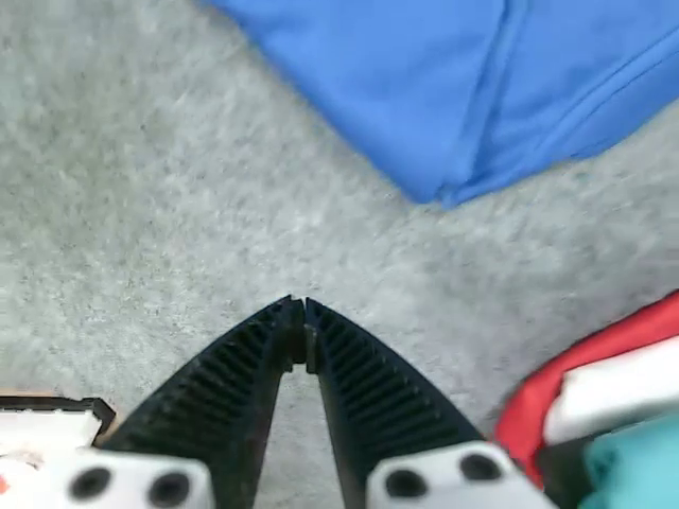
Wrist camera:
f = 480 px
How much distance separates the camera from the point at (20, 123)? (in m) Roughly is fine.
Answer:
0.19 m
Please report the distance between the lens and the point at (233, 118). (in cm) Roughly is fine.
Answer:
19 cm
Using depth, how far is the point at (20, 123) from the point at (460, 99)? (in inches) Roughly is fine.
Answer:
7 in
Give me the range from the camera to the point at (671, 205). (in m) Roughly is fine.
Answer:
0.20 m
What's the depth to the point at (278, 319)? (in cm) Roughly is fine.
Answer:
12 cm
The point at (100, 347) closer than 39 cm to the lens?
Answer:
Yes
